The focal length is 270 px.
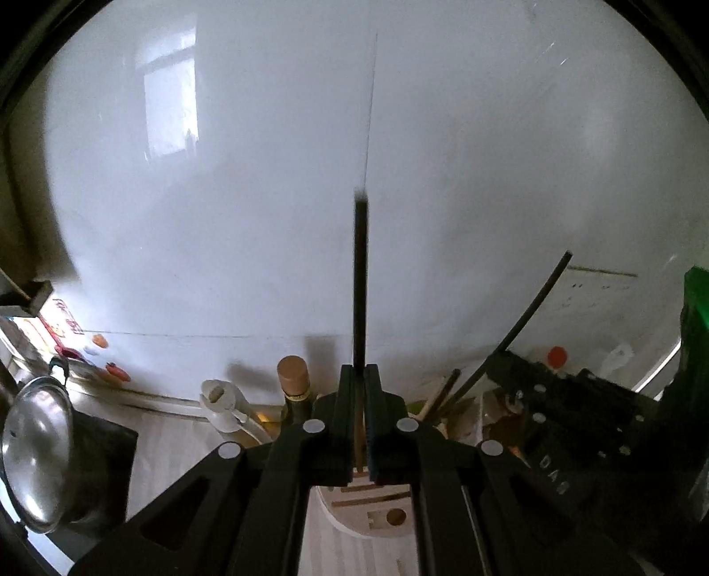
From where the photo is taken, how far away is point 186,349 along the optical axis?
299 mm

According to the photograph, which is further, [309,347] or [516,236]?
[309,347]

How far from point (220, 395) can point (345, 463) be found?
0.29m

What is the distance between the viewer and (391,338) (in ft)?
1.03

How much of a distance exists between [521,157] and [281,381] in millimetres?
310

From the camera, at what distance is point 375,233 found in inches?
8.66

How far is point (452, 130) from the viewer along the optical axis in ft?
0.54

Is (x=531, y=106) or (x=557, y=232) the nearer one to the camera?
(x=531, y=106)

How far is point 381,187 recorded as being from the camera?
0.19 m

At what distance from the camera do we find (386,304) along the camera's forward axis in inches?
10.86

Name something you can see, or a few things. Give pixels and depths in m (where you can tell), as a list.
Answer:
- white-capped oil jug (222, 399): 0.286 m
- black chopstick (360, 275)
- steel pot (33, 448)
- tan cap (294, 377): 0.257 m
- white wall (266, 200): 0.190 m

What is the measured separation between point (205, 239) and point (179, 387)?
0.30 m

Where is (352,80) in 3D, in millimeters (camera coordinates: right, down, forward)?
(-3, -145, 135)

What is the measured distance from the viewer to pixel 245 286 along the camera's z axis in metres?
0.24

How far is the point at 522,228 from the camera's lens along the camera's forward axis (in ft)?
0.74

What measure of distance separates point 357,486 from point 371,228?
0.23 meters

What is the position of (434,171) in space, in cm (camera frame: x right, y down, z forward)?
(5.9, -9.9, 18.6)

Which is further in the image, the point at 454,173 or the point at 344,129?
the point at 454,173
